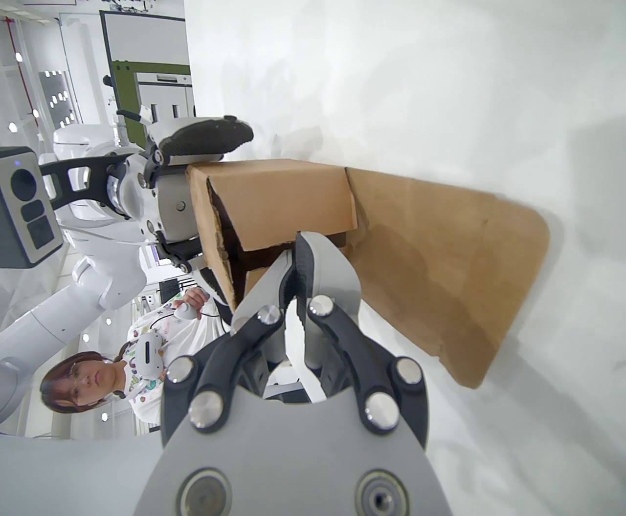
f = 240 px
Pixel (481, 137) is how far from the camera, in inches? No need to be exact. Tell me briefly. From the lens, pixel (481, 137) is about 3 inches away.
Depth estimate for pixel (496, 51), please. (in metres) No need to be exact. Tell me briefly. Pixel (496, 51) has a depth from the camera of 0.07 metres.
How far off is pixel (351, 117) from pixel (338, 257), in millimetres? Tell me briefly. From pixel (338, 257) to pixel (351, 117) it is 82 millimetres.
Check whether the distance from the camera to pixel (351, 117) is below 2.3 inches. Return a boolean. false
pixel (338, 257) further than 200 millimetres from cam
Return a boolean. false
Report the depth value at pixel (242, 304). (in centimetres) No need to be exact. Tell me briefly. The range from the camera to pixel (242, 304) is 9 centimetres.
